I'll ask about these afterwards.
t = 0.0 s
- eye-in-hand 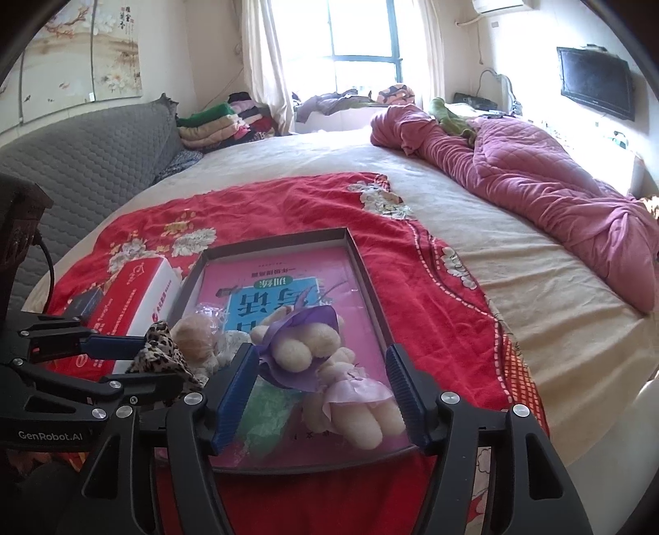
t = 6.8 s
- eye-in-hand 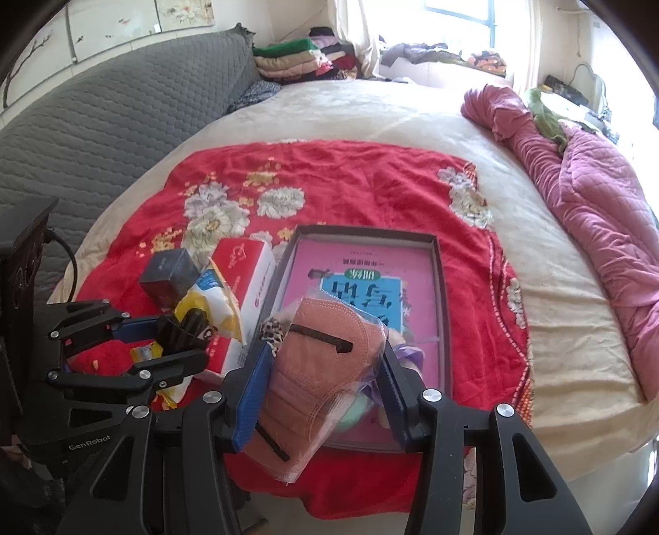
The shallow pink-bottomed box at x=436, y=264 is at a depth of 0.352 metres.
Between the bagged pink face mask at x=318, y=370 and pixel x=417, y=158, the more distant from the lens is pixel x=417, y=158.
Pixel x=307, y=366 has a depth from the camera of 0.110 metres.
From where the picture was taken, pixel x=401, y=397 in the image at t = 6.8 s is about 0.078 metres away.
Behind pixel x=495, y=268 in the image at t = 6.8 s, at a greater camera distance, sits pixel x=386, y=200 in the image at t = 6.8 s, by 0.136 metres.
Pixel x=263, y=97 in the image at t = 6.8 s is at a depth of 1.176 metres.
